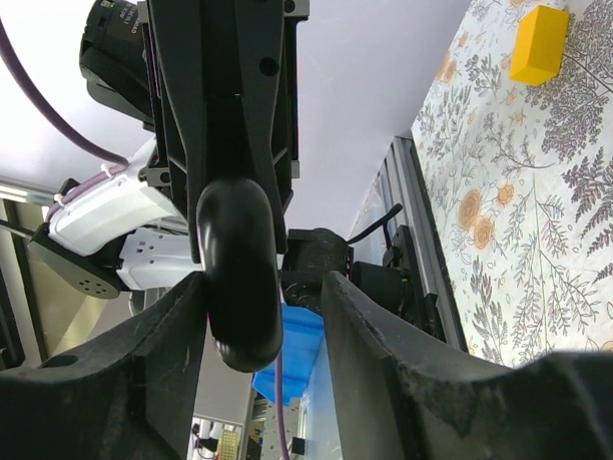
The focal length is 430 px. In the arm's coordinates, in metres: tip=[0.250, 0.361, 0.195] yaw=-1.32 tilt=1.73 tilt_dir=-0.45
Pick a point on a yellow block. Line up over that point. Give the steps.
Yellow block: pixel (542, 33)
Spot straight below the gripper: (265, 277)
Gap right in the image ≈ 0.177 m
Gap up in the image ≈ 0.200 m
Image right, in the arm's axes = (cos(yaw), sin(yaw)) = (cos(-1.32), sin(-1.32)) = (0.248, -0.969)
Image up, in the arm's axes = (-sin(yaw), cos(yaw)) = (0.969, 0.248)
Move = gap right * image right + gap up * image up = 0.177 * (0.248, -0.969) + 0.200 * (0.969, 0.248) = (0.238, -0.122) m
Goal = tip + move = (0.250, 0.361) + (0.238, -0.122) = (0.488, 0.239) m
Distance to move = sqrt(0.238^2 + (-0.122)^2) = 0.267 m
Lined up before the move (within 0.02 m)? 0.267 >= 0.02, so no
